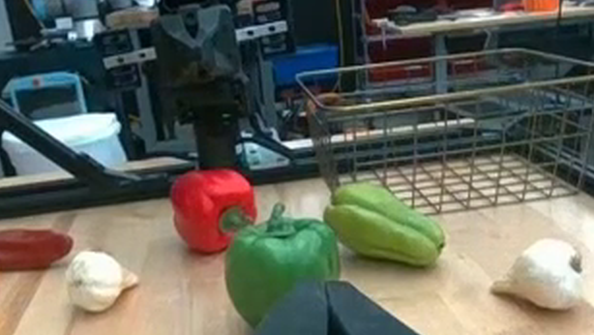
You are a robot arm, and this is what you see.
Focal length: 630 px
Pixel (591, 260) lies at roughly 0.507 meters from the camera.
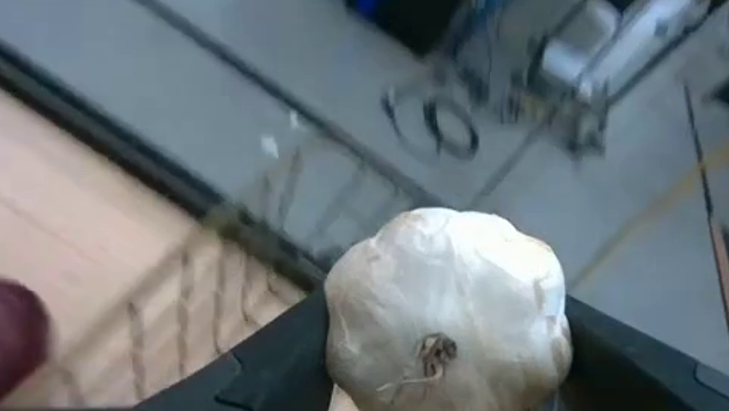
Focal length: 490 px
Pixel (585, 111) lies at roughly 2.641 meters from the camera.
